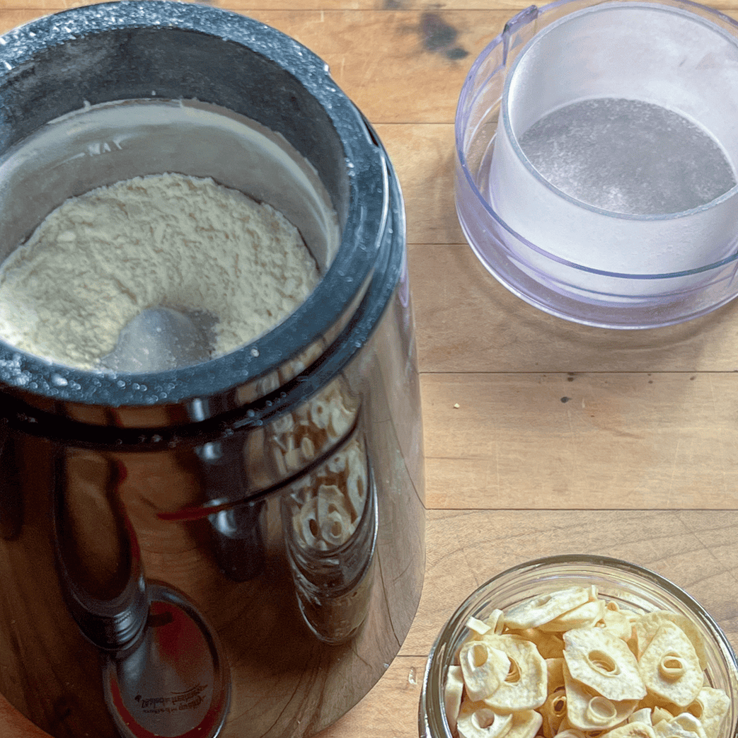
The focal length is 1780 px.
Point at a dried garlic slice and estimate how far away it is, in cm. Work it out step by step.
Position in the image: (545, 607)
Opposite edges: (505, 623), (589, 591)
Size in pixels = √((589 − 505)² + (623 − 591)²) = 90 px
Real size ≈ 2.1 cm
Distance = focal length × real size / size in pixels = 1780 × 2.1 / 90 = 41.5 cm
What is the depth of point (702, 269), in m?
0.456
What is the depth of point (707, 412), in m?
0.468
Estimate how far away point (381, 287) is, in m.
0.348
